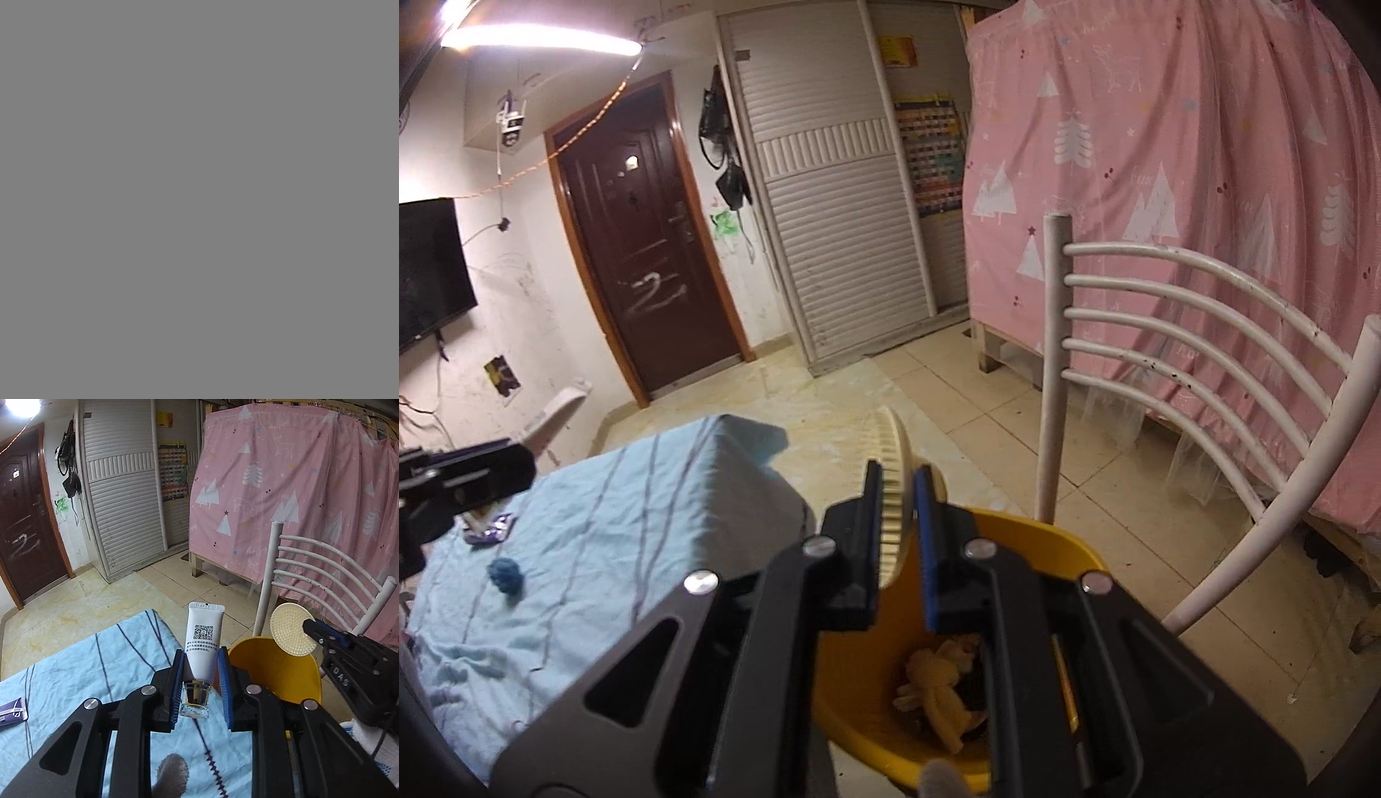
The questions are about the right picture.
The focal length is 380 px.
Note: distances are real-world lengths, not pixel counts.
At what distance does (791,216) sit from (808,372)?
84.9 cm

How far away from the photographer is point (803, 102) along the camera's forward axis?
135.7cm

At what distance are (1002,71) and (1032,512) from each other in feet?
4.886

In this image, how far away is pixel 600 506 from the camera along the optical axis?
0.743ft

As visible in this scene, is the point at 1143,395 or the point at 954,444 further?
the point at 954,444

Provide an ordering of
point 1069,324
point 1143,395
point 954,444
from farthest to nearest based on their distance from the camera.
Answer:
point 954,444 > point 1069,324 > point 1143,395

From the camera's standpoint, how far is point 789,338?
2.455 m

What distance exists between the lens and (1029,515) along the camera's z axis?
1.012m

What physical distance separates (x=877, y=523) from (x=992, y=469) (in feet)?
3.874

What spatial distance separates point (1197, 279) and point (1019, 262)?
634 mm

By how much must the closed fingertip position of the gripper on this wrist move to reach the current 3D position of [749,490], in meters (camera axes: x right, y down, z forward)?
(-0.124, 0.050, 0.161)

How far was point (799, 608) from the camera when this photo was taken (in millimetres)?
60

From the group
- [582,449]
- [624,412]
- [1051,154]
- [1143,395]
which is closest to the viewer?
[1143,395]

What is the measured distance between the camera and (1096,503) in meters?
0.966

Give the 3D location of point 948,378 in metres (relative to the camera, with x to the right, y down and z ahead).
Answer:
(0.237, -0.039, 1.722)

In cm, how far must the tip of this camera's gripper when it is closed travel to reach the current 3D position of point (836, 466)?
129.0

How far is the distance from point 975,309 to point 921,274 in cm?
57.6

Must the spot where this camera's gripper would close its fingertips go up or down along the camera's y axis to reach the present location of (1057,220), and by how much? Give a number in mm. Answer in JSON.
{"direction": "up", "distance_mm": 208}

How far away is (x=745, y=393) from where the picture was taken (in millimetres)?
2009

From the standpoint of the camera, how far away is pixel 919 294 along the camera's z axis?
2.038m

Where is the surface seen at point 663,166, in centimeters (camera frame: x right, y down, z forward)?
(-141.6, -133.7, 167.9)

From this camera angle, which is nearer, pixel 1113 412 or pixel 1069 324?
pixel 1069 324

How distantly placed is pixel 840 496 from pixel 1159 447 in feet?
3.640

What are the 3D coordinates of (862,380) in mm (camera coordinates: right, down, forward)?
(-165, -33, 1868)

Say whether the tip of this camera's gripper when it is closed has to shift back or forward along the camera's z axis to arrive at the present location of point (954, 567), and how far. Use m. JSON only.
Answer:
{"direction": "back", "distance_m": 0.053}

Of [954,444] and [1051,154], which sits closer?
[1051,154]

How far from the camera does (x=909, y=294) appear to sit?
2.015 m
